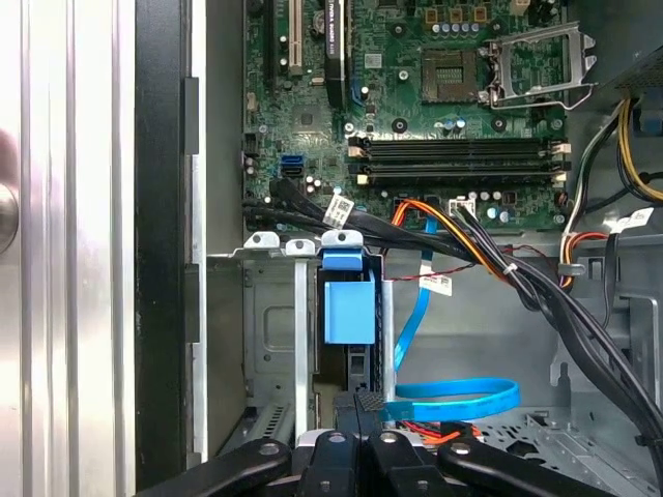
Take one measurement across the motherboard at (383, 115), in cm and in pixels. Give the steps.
Real size ≈ 24.3 cm
Opposite edges: (244, 115), (564, 115)
Size in pixels = 564 − 244 = 320 px
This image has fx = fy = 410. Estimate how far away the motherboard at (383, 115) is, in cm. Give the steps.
Distance from the camera = focal length × real size / size in pixels = 410 × 24.3 / 320 = 31.1 cm
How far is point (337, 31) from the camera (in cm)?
24.8
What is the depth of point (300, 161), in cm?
31.2
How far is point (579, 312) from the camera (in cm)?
23.3
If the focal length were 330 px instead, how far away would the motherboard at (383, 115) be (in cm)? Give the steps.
Distance from the camera = focal length × real size / size in pixels = 330 × 24.3 / 320 = 25.1 cm
